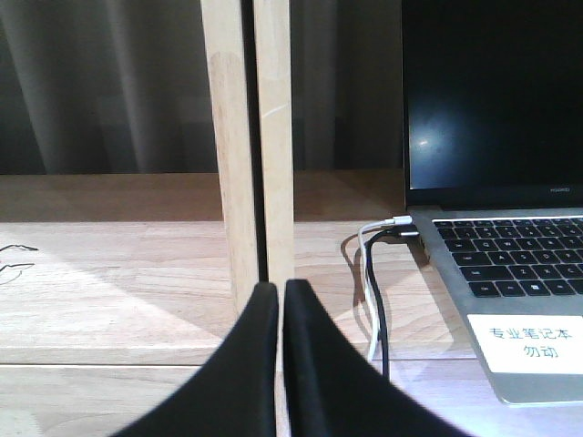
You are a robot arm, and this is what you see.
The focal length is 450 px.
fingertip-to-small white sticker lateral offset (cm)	16.0 right
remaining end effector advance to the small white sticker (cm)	14.5
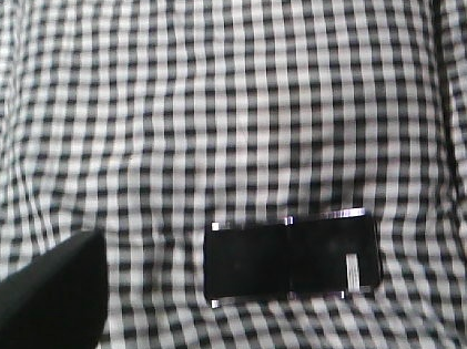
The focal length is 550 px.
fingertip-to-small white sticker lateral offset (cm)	3.8 right
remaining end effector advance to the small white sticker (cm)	34.1
